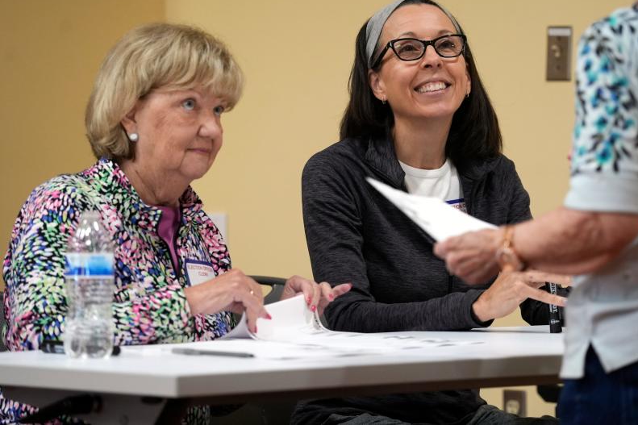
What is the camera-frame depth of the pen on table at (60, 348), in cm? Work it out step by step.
Edge pixels: (39, 346), (120, 351)
Physical size parallel to the image plane ≈ 11.5 cm
Size in pixels = √((120 - 39)² + (351 - 346)²) = 81 px
Focal length ≈ 1920 px
Depth = focal length × physical size / size in pixels = 1920 × 11.5 / 81 = 272.6 cm
